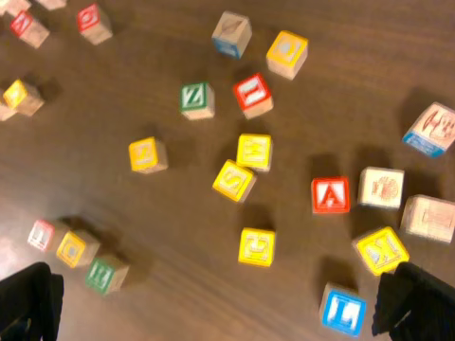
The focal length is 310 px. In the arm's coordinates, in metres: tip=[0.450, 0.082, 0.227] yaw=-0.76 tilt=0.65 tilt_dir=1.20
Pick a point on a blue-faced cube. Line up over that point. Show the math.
Blue-faced cube: at (342, 304)
Where the gripper would land: (264, 241)
Offset right in the image ≈ 0.064 m
Offset up in the image ≈ -0.052 m
Image right, in the arm's axes = (cos(yaw), sin(yaw)) = (cos(-0.76), sin(-0.76)) = (0.725, -0.689)
Image up, in the arm's axes = (-sin(yaw), cos(yaw)) = (0.689, 0.725)
Move = offset right · image right + offset up · image up = 0.064 · (0.725, -0.689) + (-0.052) · (0.689, 0.725) = (0.011, -0.082) m
Target = tip + move = (0.450, 0.082) + (0.011, -0.082) = (0.461, 0.000) m
Distance to move = √(0.011² + (-0.082)²) = 0.083 m
Already lined up (within 0.02 m)? 0.083 ≥ 0.02, so no
